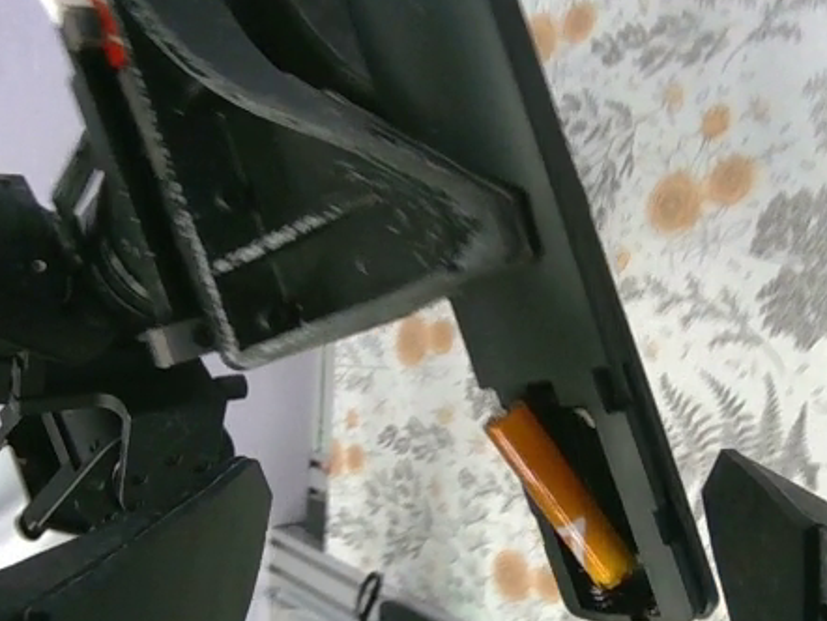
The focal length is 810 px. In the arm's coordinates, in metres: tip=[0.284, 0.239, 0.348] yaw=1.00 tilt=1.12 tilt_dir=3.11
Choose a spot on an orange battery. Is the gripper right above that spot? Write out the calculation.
Orange battery: pixel (562, 496)
Going straight down, the gripper lands at: (555, 465)
Error right in the image ≈ 0.000 m
Error up in the image ≈ -0.006 m
Image right, in the arm's axes = (cos(yaw), sin(yaw)) = (cos(1.00), sin(1.00)) = (0.540, 0.841)
Image up, in the arm's axes = (-sin(yaw), cos(yaw)) = (-0.841, 0.540)
Move = error right × image right + error up × image up = 0.000 × (0.540, 0.841) + (-0.006) × (-0.841, 0.540) = (0.005, -0.003) m
Target = tip + move = (0.284, 0.239) + (0.005, -0.003) = (0.289, 0.236) m
Length of the move = √(0.005² + (-0.003)²) = 0.006 m
Lined up (within 0.02 m)? 0.006 < 0.02, so yes
